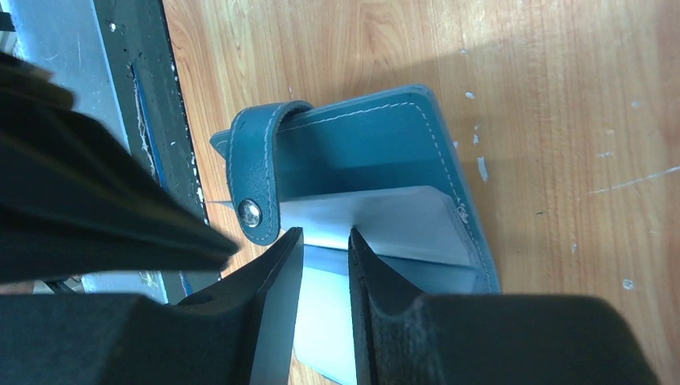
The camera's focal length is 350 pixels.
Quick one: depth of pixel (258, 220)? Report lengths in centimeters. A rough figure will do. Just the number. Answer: 11
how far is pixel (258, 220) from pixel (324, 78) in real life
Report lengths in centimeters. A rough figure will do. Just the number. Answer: 8
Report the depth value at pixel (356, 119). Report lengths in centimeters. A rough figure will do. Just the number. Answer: 10
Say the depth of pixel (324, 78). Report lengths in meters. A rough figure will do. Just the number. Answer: 0.16
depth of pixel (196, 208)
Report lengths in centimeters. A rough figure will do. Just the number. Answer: 28
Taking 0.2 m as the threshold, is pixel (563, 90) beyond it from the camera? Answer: No.
